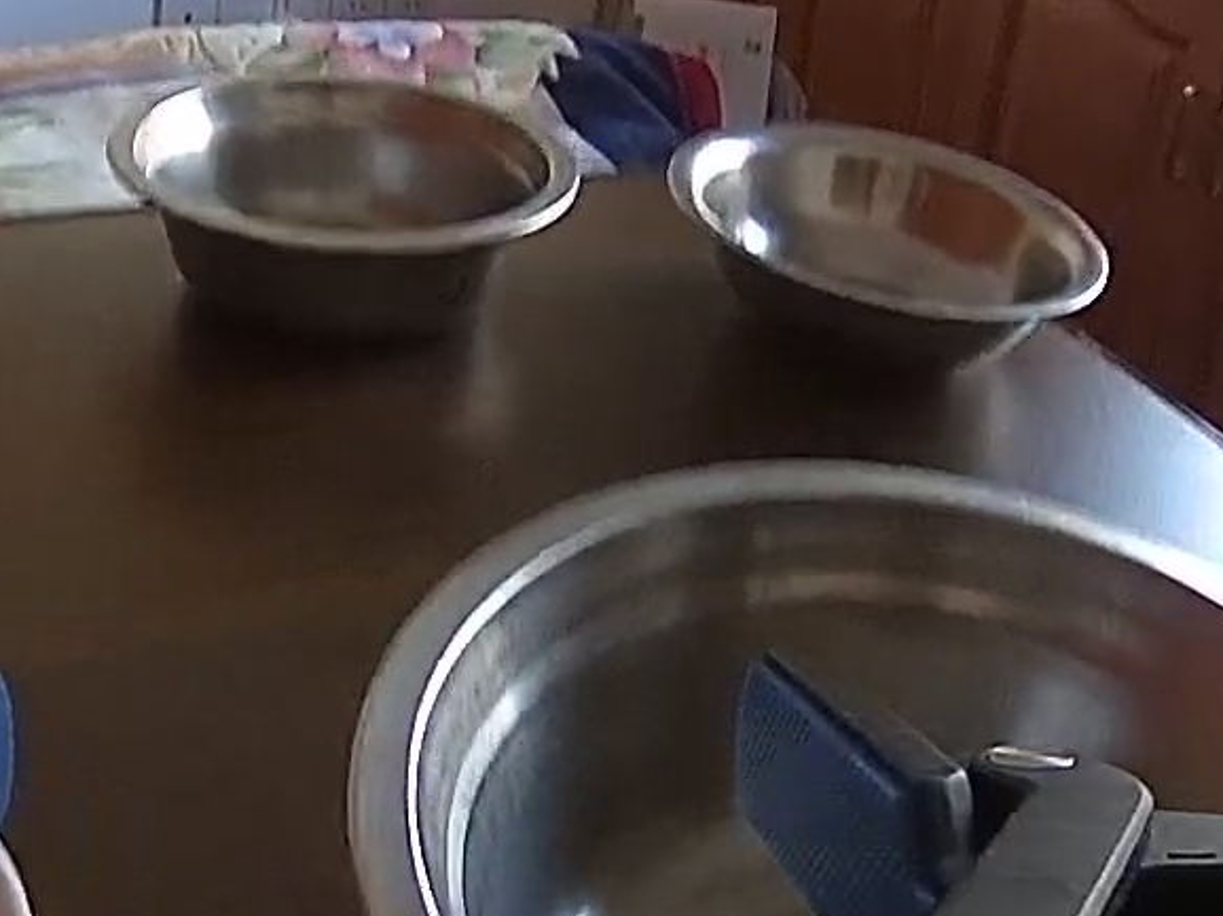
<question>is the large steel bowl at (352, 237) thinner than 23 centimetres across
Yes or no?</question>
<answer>yes</answer>
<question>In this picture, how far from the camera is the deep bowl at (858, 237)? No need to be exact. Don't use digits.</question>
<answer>forty-eight centimetres</answer>
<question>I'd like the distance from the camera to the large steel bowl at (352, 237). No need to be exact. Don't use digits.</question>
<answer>forty centimetres</answer>
